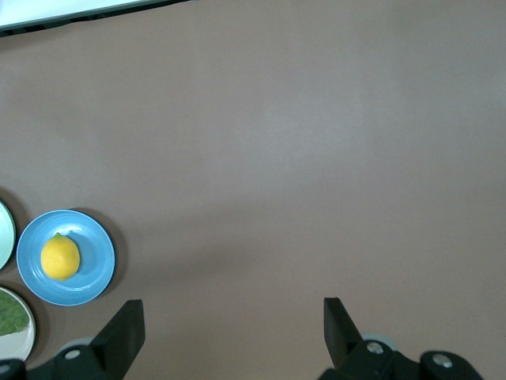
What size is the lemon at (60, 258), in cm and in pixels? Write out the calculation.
True span ≈ 7.8 cm
Endpoints: (46, 243), (75, 273)
Span in pixels = √((75 - 46)² + (273 - 243)²) = 42 px
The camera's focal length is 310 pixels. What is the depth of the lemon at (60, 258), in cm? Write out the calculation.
Depth = focal length × true span / span in pixels = 310 × 7.8 / 42 = 57.6 cm
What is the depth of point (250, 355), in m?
0.645
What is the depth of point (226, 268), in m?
0.631
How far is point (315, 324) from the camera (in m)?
0.638
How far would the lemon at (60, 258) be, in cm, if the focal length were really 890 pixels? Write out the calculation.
Depth = focal length × true span / span in pixels = 890 × 7.8 / 42 = 165.3 cm
